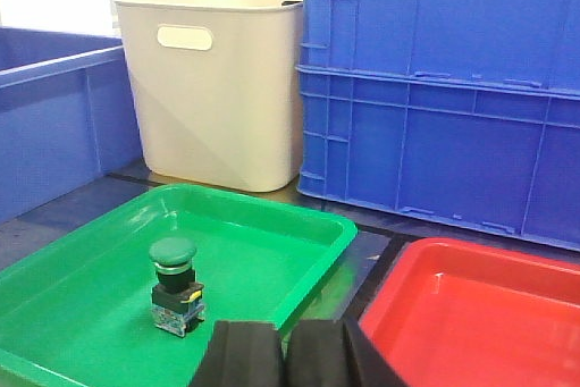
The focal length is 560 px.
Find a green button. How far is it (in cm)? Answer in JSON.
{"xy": [169, 252], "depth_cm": 44.2}
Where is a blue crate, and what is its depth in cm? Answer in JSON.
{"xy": [520, 162], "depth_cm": 58.2}
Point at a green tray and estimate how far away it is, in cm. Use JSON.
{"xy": [61, 320], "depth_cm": 48.7}
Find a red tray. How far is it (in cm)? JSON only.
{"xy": [528, 343], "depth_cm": 45.4}
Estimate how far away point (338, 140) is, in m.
0.665
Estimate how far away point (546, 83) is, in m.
0.543
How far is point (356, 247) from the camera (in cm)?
60.6
